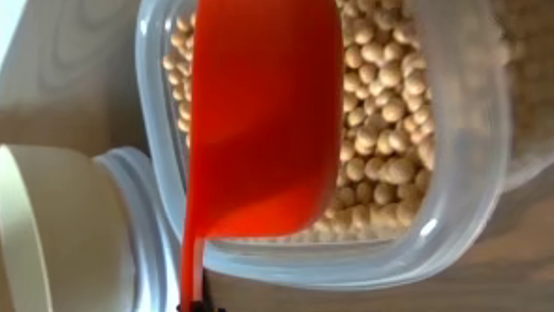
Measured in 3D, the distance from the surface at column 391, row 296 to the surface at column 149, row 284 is 7 inches.
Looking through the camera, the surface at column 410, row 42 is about 7 inches away.
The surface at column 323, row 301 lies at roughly 12 inches from the camera.
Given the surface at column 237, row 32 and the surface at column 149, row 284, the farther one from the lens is the surface at column 149, row 284.
